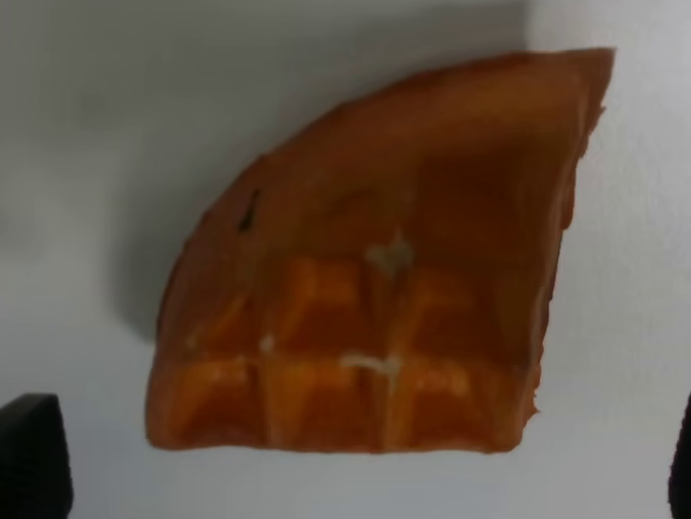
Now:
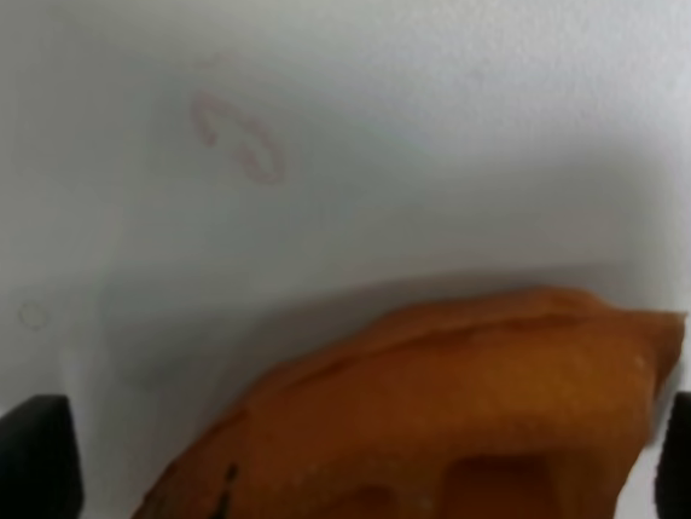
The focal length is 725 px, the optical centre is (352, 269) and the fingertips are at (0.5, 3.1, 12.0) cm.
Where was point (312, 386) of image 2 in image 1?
[321, 129]
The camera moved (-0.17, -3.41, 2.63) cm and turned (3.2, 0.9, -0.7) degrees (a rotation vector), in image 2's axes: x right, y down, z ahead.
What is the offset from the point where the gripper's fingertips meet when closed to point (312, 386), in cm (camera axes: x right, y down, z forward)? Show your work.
Match in image 1: (321, 129)
Lens distortion: small
With the camera's turn undone = (321, 129) rotated by (-3.2, -0.9, 0.7) degrees = (311, 170)
Parallax in y = 170 − 386 = -216 px
Pixels from centre = 170 − 269 = -99 px
Depth = (focal length × move down − pixels from centre × move ahead) / parallax = (725 × (-3.41) − (-99) × 2.63) / (-216) = (-2472.25 − (-260.37)) / (-216) = -2211.88 / (-216) = 10.2 cm
Right of the camera = (x − centre x) × depth / focal length = (312 − 352) × 10.2 / 725 = -0.6 cm
Down from the camera = (y − centre y) × depth / focal length = (386 − 269) × 10.2 / 725 = 1.6 cm
From the fingertips = (right, down, depth) − fingertips = (-0.6, 1.6, 10.2) − (0.5, 3.1, 12.0) = (-1.1, -1.5, -1.8) cm
Would the fingertips close on that exact spot? no
